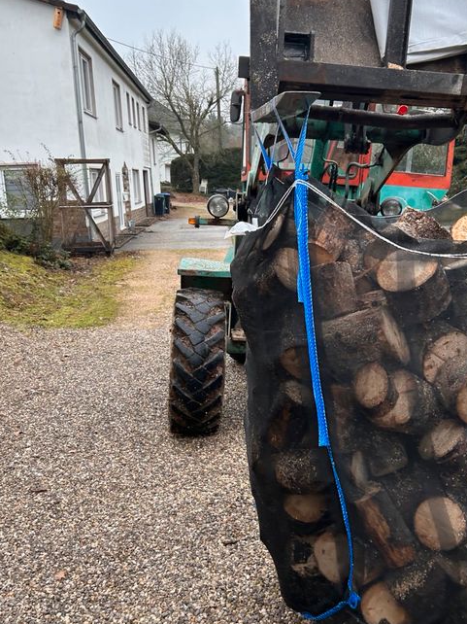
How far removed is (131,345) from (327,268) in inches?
206

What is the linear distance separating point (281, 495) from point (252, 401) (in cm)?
35

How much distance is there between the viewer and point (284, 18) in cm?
214

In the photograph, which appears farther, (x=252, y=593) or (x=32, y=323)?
(x=32, y=323)

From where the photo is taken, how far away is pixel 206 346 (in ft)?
12.8

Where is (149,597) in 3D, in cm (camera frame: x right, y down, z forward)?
(-36, 123, 260)

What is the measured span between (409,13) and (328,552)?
1.91m

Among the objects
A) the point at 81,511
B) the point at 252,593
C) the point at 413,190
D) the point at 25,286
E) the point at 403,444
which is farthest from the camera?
the point at 25,286

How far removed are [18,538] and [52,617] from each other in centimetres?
70

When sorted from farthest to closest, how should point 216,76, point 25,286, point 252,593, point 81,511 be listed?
point 216,76
point 25,286
point 81,511
point 252,593

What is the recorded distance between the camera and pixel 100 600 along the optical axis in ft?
8.51

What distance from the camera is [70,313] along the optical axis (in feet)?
27.8

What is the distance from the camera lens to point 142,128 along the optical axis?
26.0 metres

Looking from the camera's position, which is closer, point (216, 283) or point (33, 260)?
point (216, 283)

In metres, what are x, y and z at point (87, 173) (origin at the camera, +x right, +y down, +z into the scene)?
(-3.25, -3.10, 13.94)

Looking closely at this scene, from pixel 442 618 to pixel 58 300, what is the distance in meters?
7.95

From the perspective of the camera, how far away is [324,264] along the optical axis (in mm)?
1919

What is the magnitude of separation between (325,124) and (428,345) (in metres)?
1.33

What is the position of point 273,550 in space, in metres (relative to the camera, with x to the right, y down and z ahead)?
(0.15, 0.88, 2.21)

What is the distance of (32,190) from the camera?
11.7 metres

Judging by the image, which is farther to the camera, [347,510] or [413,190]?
[413,190]

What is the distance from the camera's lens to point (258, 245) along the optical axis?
2.10m

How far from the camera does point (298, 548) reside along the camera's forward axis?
2149mm
